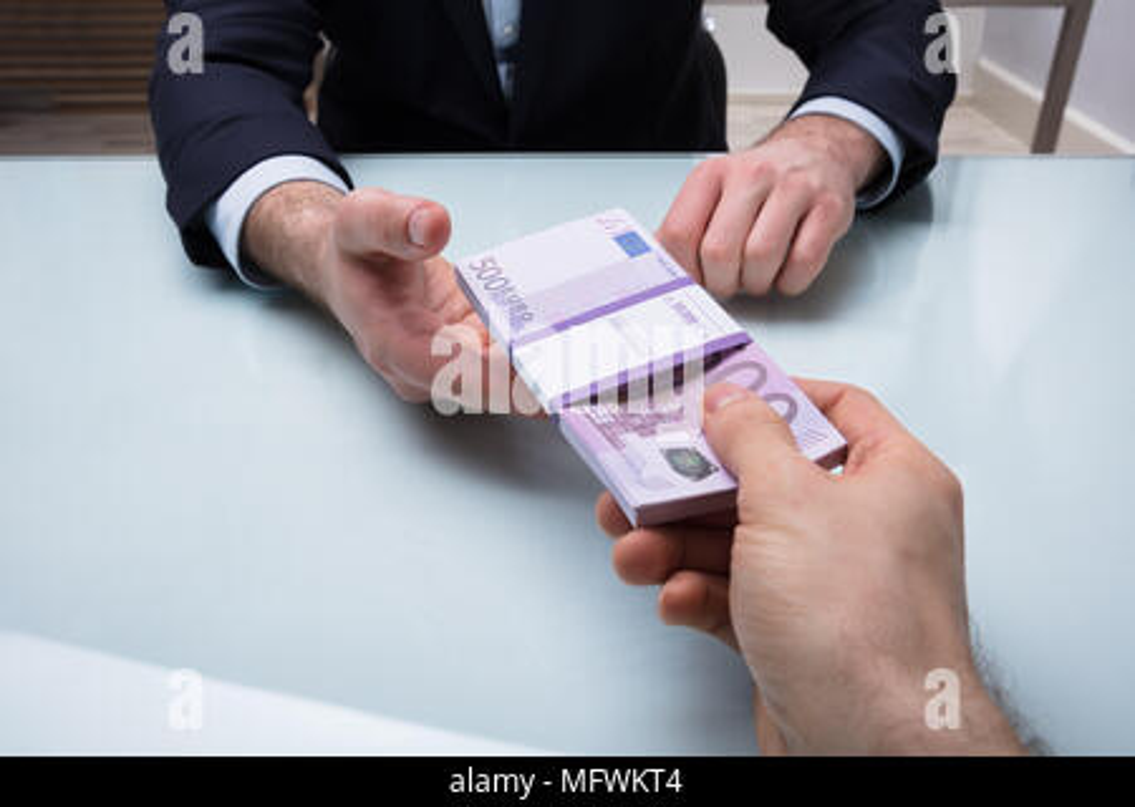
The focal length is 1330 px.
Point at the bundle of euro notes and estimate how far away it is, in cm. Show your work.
Position in the image: (629, 361)
Edge pixels: (503, 245), (831, 467)
Apparent size = √((831 − 503)² + (467 − 245)²) = 396 px
Physical size ≈ 14.0 cm
Distance from the camera = focal length × physical size ÷ apparent size = 1330 × 14.0 ÷ 396 = 47.0 cm
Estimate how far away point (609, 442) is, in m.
0.437
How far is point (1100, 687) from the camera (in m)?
0.404
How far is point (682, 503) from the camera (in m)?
0.419
